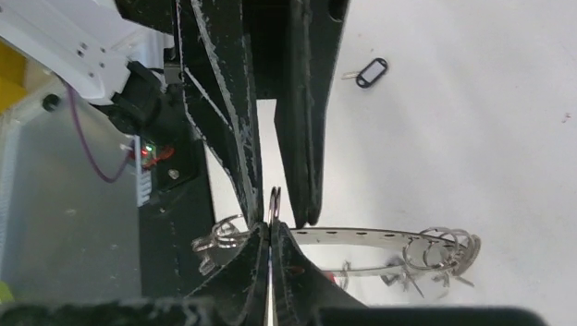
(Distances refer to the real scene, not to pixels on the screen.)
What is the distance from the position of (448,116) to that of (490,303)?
20.2cm

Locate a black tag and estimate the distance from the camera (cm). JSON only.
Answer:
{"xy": [370, 73], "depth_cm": 51.3}

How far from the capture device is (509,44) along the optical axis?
459 millimetres

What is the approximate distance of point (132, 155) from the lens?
2.166 feet

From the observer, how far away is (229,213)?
52.5 centimetres

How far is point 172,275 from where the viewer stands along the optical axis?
1.718 feet

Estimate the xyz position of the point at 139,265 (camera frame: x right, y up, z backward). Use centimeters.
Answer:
(-21.4, -14.7, -55.5)

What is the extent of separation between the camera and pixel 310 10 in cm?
14.7

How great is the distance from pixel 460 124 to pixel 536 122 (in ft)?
0.23

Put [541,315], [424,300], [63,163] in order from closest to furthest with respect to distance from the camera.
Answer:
[541,315], [424,300], [63,163]

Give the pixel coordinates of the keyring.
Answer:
(362,234)

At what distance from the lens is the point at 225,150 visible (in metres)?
0.17

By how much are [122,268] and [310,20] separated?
20.90 inches

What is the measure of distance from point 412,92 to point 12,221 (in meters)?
0.76

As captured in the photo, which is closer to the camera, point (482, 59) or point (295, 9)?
point (295, 9)

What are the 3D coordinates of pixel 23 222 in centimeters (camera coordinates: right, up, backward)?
(-50.0, -11.1, -72.4)

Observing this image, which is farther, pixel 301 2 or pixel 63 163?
pixel 63 163

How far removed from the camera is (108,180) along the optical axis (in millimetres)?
662

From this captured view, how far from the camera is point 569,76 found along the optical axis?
0.42 m
